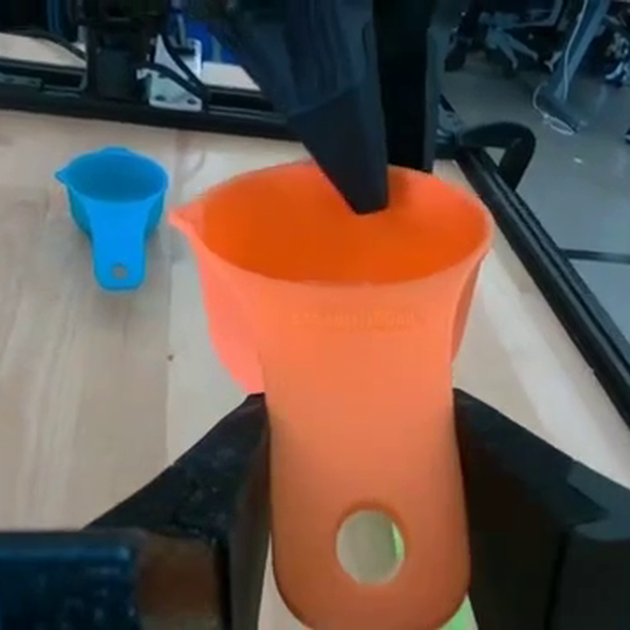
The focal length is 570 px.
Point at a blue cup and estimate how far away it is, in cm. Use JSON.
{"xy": [116, 181], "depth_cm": 41.8}
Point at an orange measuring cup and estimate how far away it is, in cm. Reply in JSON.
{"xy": [364, 314], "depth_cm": 10.0}
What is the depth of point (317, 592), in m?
0.087
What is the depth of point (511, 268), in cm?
48.9
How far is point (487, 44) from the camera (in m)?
3.672
